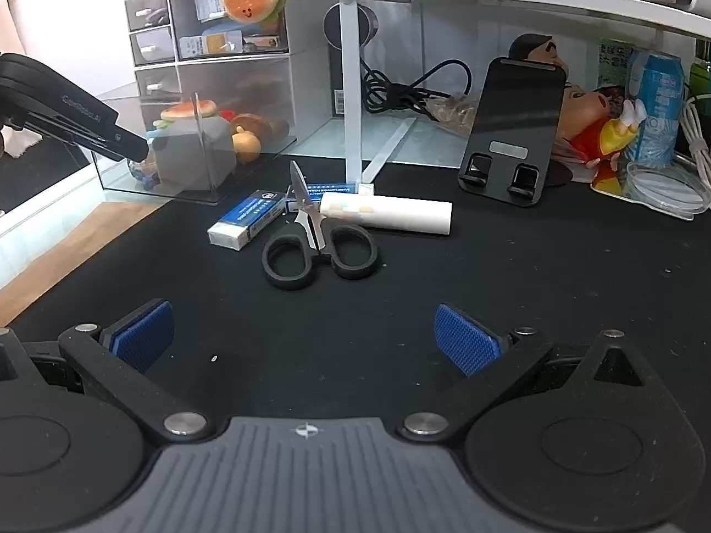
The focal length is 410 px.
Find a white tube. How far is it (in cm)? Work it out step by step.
Position in the image: (368, 211)
Opposite edges: (320, 206), (450, 218)
Apparent size = √((450 - 320)² + (218 - 206)²) = 131 px
Physical size ≈ 8.0 cm
Distance from the camera = focal length · physical size / apparent size = 410 · 8.0 / 131 = 25.0 cm
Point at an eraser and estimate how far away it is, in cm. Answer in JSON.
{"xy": [237, 226], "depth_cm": 24.9}
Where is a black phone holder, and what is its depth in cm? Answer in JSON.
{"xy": [506, 159], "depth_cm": 27.0}
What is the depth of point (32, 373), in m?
0.06
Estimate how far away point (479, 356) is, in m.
0.10
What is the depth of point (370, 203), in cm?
24.6
